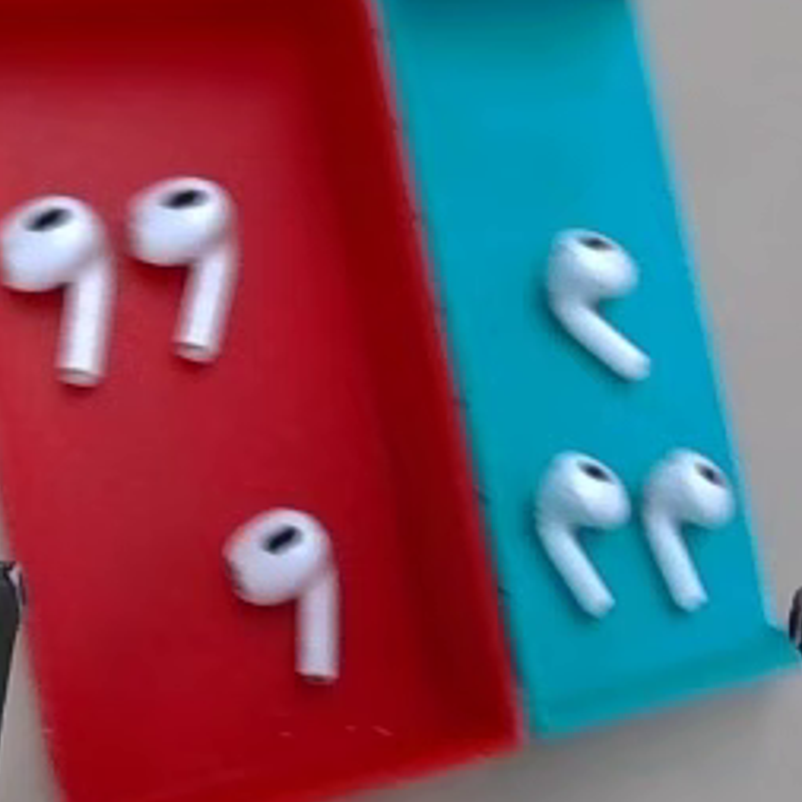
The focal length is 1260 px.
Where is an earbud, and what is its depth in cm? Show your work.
Pixel: (277, 553)
Edge pixels: (268, 511), (309, 677)
Span in pixels = √((309 - 268)² + (677 - 511)²) = 171 px
Physical span ≈ 3.0 cm
Distance = focal length × physical span / span in pixels = 1260 × 3.0 / 171 = 22.1 cm
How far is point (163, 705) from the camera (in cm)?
21.5
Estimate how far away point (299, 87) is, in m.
0.232
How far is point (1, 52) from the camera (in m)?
0.218
